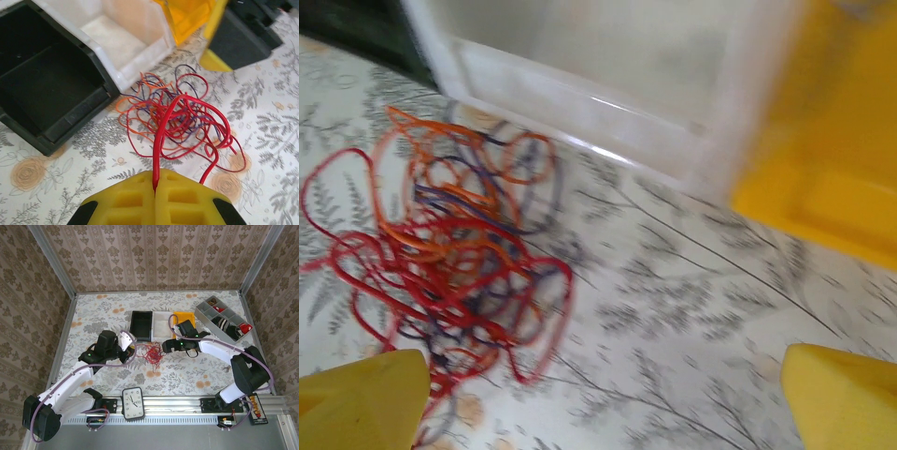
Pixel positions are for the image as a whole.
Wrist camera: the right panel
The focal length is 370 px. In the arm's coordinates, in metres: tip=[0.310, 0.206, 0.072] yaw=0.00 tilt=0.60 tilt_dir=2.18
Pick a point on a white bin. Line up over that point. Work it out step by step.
White bin: at (580, 102)
Going straight down, the gripper lands at: (657, 316)
Offset right in the image ≈ -0.017 m
Offset up in the image ≈ 0.080 m
Image right, in the arm's axes = (cos(yaw), sin(yaw)) = (cos(0.00), sin(0.00)) = (1.000, 0.000)
Image up, in the arm's axes = (-sin(yaw), cos(yaw)) = (0.000, 1.000)
Move = offset right × image right + offset up × image up = -0.017 × (1.000, 0.000) + 0.080 × (0.000, 1.000) = (-0.017, 0.080) m
Target = tip + move = (0.310, 0.206) + (-0.017, 0.080) = (0.293, 0.286) m
Distance to move = √((-0.017)² + 0.080²) = 0.082 m
Lined up before the move (within 0.02 m)? 0.082 ≥ 0.02, so no
